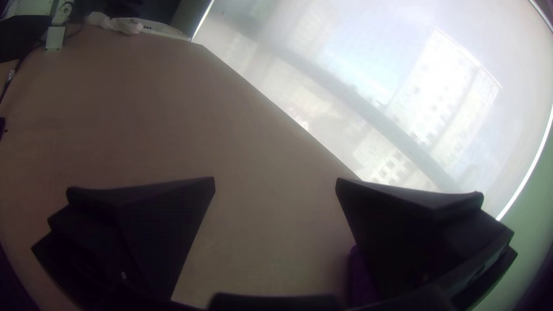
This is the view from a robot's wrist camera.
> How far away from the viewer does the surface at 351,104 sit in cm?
The camera is 66.4 cm from the surface at 351,104.
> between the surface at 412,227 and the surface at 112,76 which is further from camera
The surface at 112,76 is the more distant one.
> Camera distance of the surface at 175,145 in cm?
Roughly 26.0 cm from the viewpoint.
